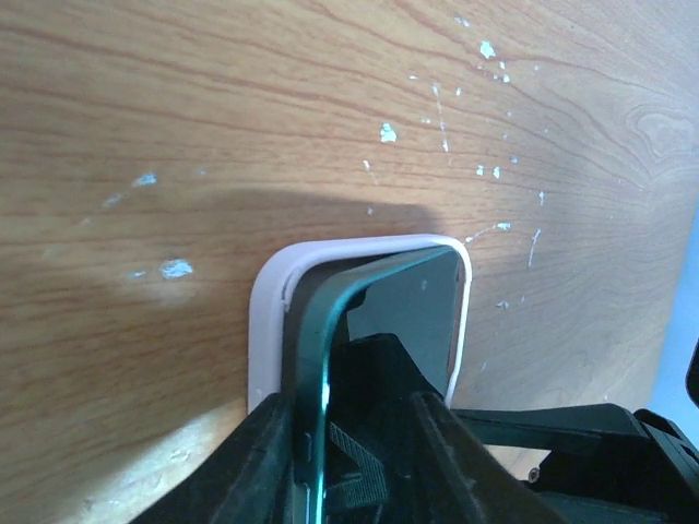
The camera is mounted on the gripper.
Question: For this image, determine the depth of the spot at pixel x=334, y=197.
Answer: 4.3 inches

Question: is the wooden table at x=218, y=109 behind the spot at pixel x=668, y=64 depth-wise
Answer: no

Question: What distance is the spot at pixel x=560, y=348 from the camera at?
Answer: 10.2 inches

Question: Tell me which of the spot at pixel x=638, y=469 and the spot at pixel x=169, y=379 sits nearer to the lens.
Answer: the spot at pixel x=169, y=379

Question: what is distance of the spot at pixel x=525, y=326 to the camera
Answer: 8.4 inches

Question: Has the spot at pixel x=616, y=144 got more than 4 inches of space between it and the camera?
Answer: yes

